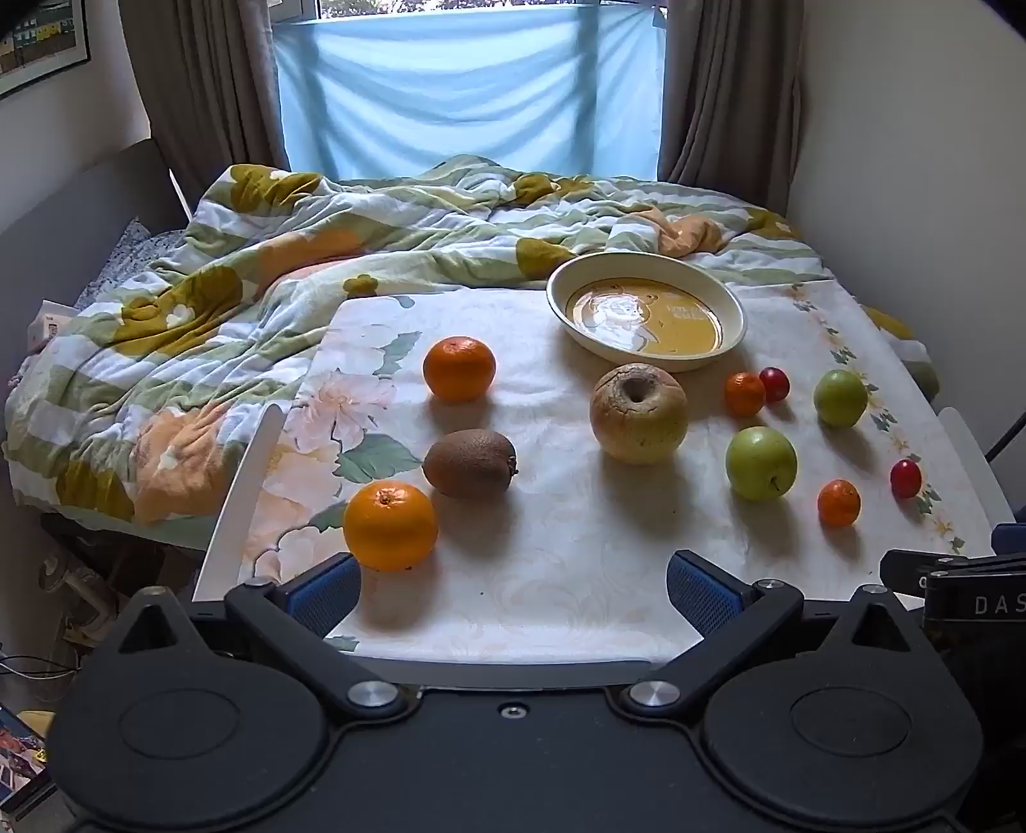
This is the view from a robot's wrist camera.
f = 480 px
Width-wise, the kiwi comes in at 0.061m.
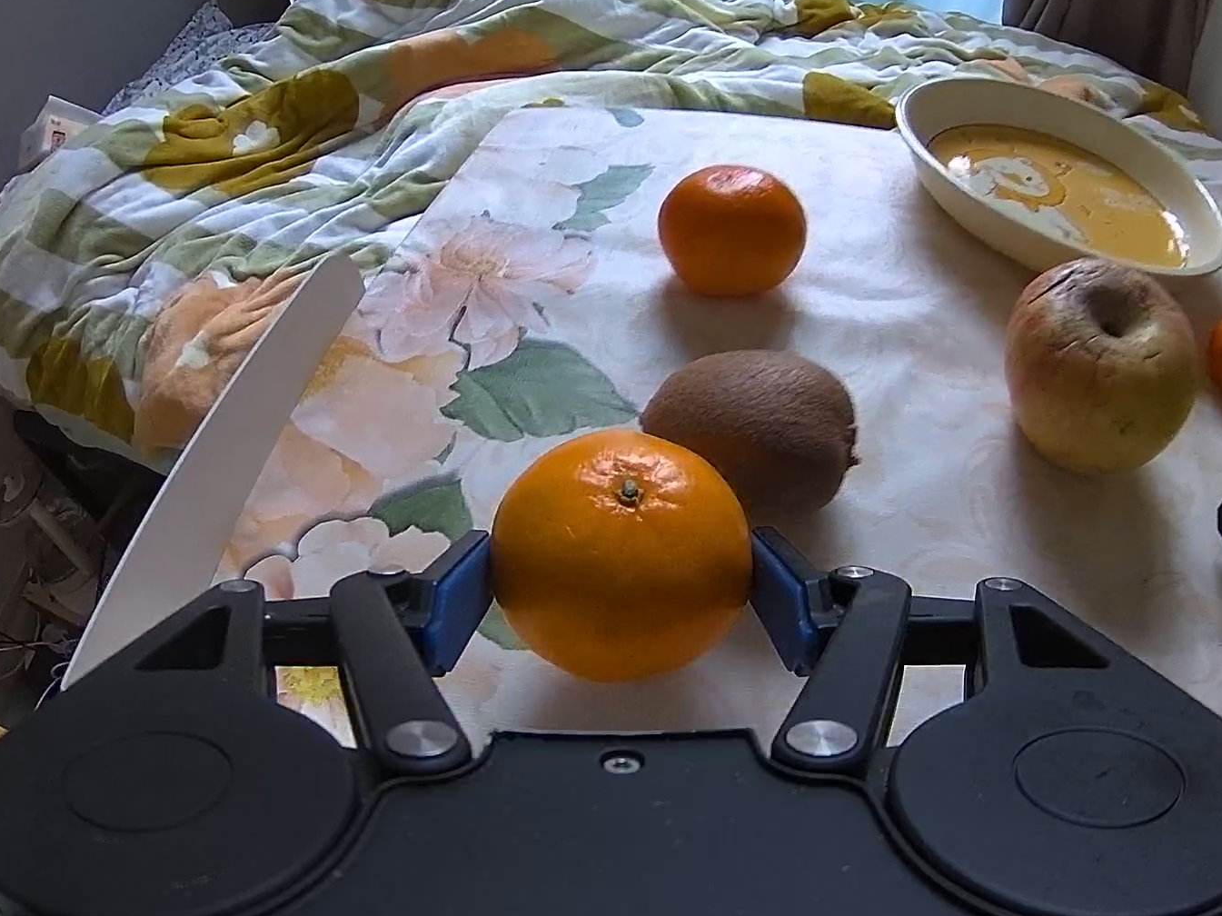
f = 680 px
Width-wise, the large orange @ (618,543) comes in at 0.052m.
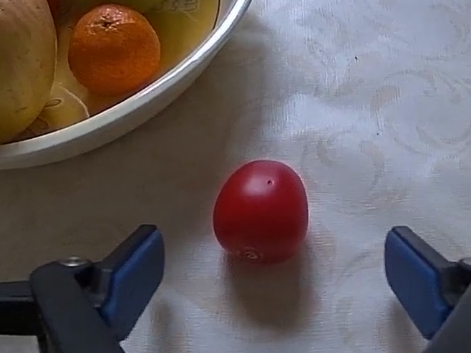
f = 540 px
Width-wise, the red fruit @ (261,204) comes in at 0.029m.
